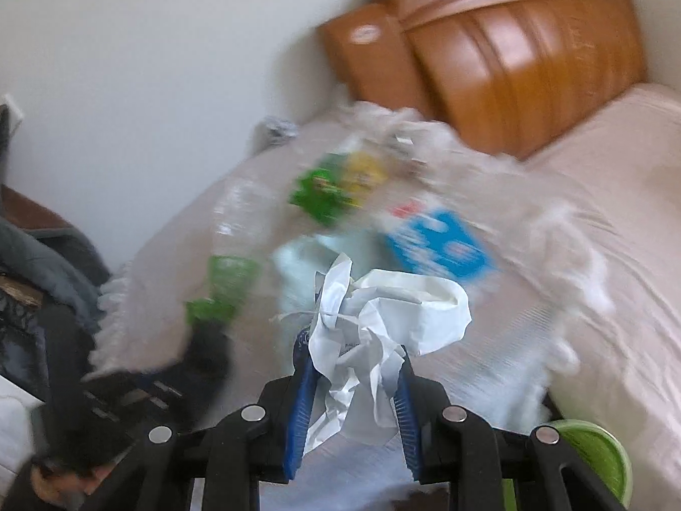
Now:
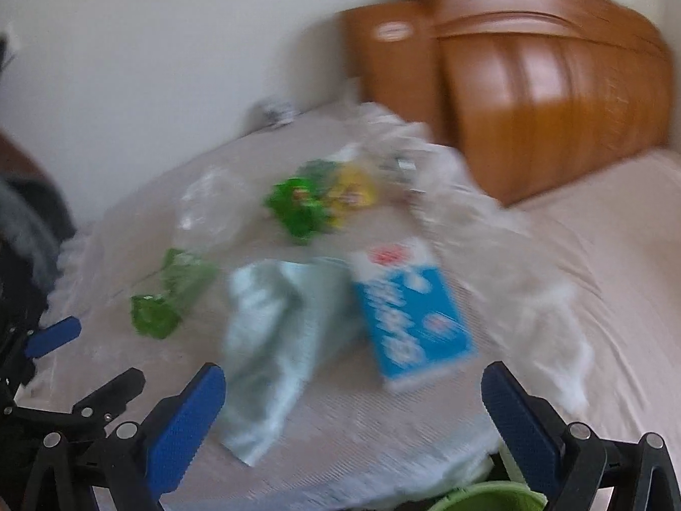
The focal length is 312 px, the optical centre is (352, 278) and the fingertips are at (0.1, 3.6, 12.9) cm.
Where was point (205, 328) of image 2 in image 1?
[258, 314]
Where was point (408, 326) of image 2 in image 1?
[435, 257]
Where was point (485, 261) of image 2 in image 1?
[490, 203]
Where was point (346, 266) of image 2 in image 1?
[371, 229]
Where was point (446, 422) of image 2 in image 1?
[486, 337]
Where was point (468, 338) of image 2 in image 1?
[487, 258]
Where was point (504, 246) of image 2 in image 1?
[504, 188]
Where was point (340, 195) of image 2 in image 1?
[355, 180]
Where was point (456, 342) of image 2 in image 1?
[478, 263]
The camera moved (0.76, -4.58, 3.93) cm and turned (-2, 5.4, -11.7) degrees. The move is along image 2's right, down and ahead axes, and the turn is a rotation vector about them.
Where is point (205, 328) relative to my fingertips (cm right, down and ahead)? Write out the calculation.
Same point in image 1: (258, 314)
Lens distortion: too large to triangulate
Estimated depth ≈ 29.3 cm
Right of the camera ≈ -15.0 cm
Down from the camera ≈ 5.1 cm
From the fingertips = (right, down, depth) - fingertips = (-15.0, 5.1, 29.3) - (0.1, 3.6, 12.9) = (-15.1, 1.5, 16.4) cm
Would closing now pinch that exact spot? no
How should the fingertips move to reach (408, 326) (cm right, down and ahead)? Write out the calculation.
Same point in image 1: (435, 257)
Lens distortion: small
With the camera's turn undone = (435, 257) rotated by (2, -5.4, 11.7) degrees = (408, 261)
Shift in y = 261 - 326 = -65 px
Pixels from centre = 261 - 278 = -17 px
Depth = (focal length * move down - pixels from centre * move ahead) / shift = (312 * (-4.58) - (-17) * 3.93) / (-65) = (-1428.96 - (-66.81)) / (-65) = -1362.15 / (-65) = 21.0 cm
Right of the camera ≈ 3.9 cm
Down from the camera ≈ 3.3 cm
From the fingertips = (right, down, depth) - fingertips = (3.9, 3.3, 21.0) - (0.1, 3.6, 12.9) = (3.8, -0.3, 8.1) cm
Would closing now pinch that exact spot? no
